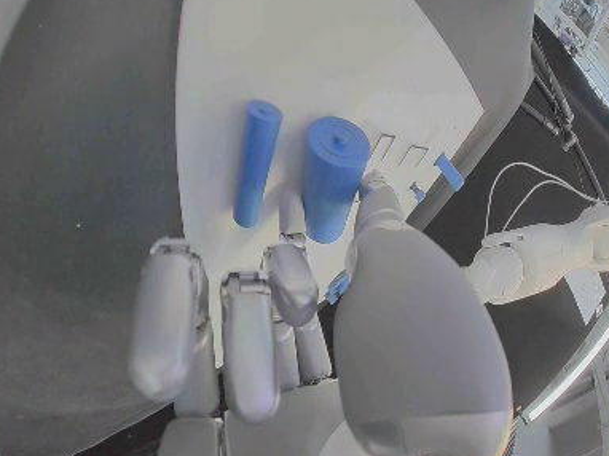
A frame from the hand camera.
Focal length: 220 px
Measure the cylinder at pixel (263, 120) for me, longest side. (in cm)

Approx. 5.0 cm.

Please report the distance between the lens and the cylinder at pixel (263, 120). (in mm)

Approx. 70 mm.

